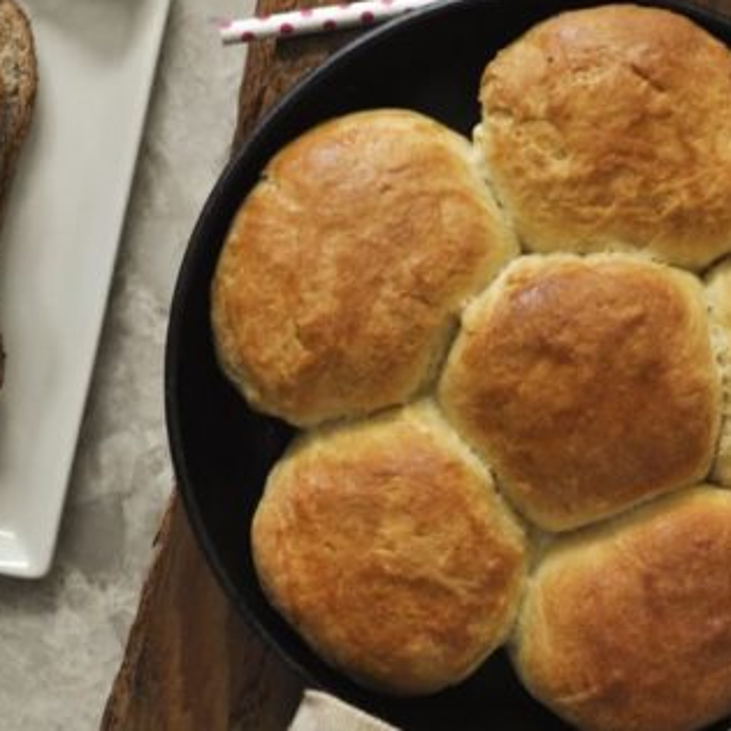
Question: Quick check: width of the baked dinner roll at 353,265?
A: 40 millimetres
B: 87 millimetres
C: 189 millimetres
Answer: B: 87 millimetres

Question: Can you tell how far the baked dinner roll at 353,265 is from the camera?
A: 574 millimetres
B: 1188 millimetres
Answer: A: 574 millimetres

